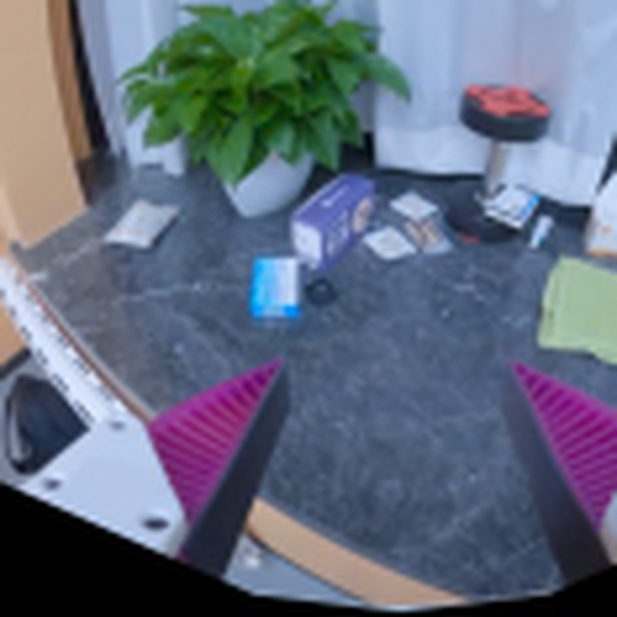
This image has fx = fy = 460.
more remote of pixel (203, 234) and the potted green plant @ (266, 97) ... pixel (203, 234)
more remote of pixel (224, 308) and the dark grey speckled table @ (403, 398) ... pixel (224, 308)
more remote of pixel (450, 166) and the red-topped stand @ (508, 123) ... pixel (450, 166)
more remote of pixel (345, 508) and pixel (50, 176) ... pixel (50, 176)
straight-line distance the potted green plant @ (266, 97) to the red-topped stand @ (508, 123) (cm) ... 38.6
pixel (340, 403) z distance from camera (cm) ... 61.4
